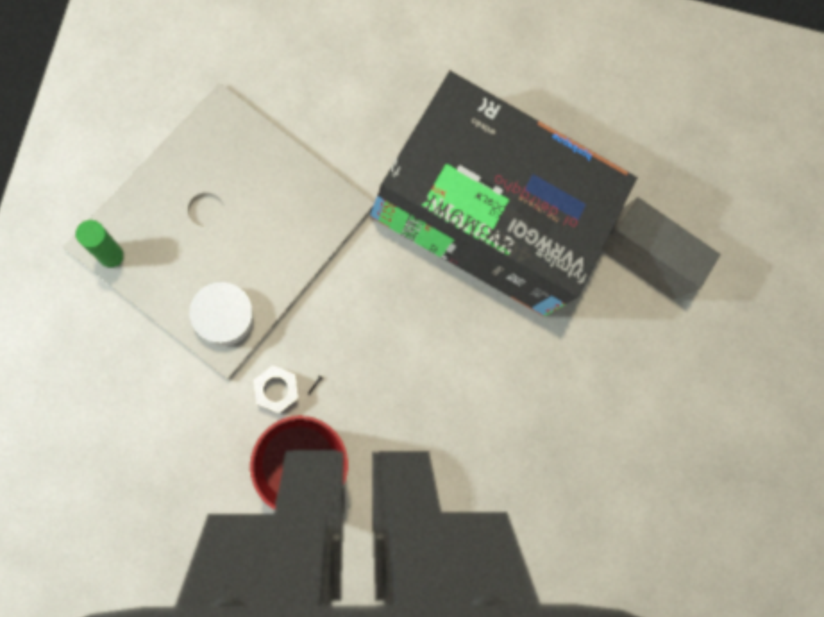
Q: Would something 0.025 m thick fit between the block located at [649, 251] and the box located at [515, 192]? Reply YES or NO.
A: NO.
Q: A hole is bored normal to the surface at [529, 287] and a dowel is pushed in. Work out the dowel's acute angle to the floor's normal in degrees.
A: About 90°.
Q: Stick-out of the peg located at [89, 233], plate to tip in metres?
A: About 0.058 m.
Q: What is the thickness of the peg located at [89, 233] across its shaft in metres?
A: About 0.021 m.
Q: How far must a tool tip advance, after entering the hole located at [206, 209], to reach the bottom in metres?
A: About 0.008 m.
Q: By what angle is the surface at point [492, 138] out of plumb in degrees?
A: About 90°.
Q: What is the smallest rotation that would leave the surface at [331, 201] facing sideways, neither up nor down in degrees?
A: About 90°.
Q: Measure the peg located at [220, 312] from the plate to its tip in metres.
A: About 0.020 m.
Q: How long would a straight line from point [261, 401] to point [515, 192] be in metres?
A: About 0.255 m.
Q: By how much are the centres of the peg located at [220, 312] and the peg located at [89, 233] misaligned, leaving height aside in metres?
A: About 0.103 m.
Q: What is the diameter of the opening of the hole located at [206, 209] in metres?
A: About 0.030 m.
